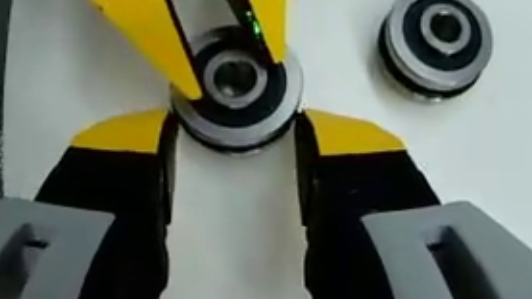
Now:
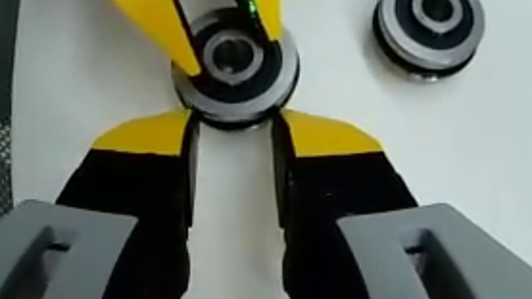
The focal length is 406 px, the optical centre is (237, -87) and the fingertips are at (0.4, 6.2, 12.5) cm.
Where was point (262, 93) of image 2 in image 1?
[265, 118]
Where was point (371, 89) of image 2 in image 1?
[376, 107]
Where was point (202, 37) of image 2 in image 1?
[203, 58]
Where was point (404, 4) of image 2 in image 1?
[412, 24]
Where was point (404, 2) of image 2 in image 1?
[412, 22]
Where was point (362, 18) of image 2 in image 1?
[367, 37]
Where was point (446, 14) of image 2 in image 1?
[454, 34]
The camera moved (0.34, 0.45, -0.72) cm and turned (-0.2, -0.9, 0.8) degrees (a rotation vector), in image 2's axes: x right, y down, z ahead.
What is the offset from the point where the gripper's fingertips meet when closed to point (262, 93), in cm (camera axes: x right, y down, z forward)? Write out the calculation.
Same point in image 1: (265, 118)
Lens distortion: too large to triangulate
Estimated depth: about 11.8 cm
Right of the camera: about 0.8 cm
Down from the camera: about 5.7 cm
Offset = (right, down, depth) - fingertips = (0.8, 5.7, 11.8) - (0.4, 6.2, 12.5) = (0.4, -0.5, -0.7) cm
Would closing now pinch that exact spot? yes
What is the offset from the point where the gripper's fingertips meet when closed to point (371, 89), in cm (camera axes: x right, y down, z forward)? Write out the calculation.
Same point in image 1: (376, 107)
Lens distortion: too large to triangulate
Estimated depth: about 13.1 cm
Right of the camera: about 4.9 cm
Down from the camera: about 6.4 cm
Offset = (right, down, depth) - fingertips = (4.9, 6.4, 13.1) - (0.4, 6.2, 12.5) = (4.5, 0.2, 0.6) cm
Would closing now pinch that exact spot? maybe
